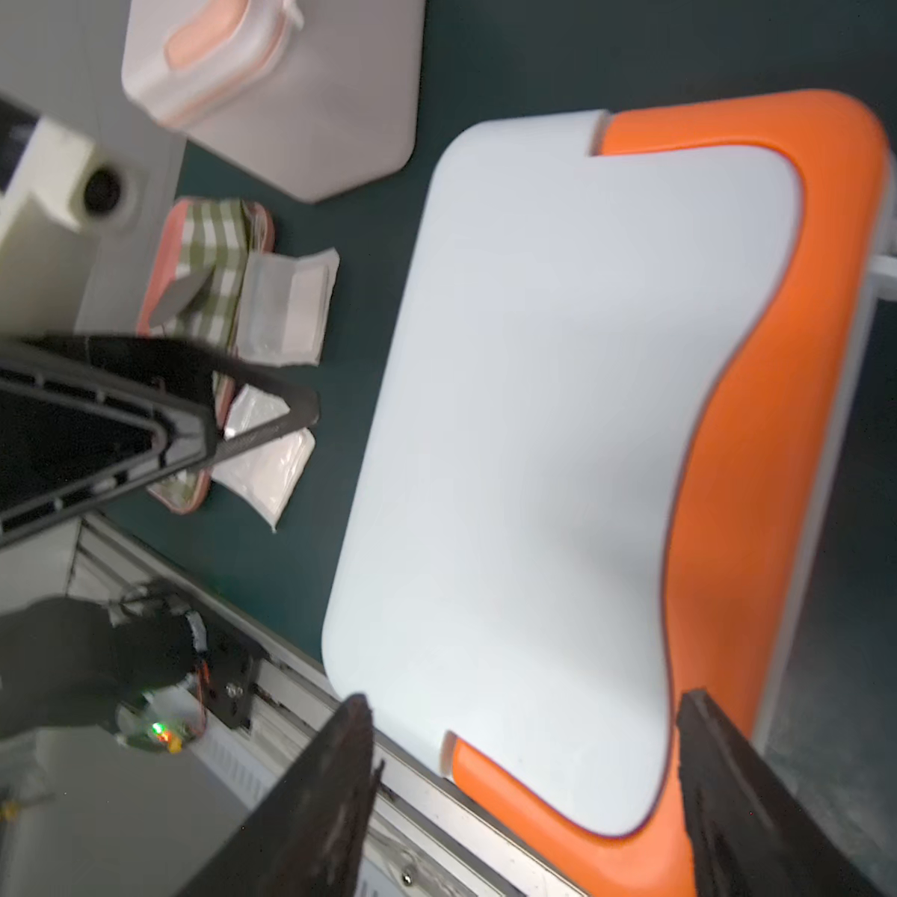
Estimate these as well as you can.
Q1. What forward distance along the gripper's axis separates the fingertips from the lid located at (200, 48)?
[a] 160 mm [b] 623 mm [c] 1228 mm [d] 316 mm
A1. d

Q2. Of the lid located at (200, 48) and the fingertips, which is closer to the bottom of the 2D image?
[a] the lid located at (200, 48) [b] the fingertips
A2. b

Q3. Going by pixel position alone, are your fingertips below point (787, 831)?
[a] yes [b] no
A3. b

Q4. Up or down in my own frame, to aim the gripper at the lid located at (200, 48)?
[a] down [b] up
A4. b

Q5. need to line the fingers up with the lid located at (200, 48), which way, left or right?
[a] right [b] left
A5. b

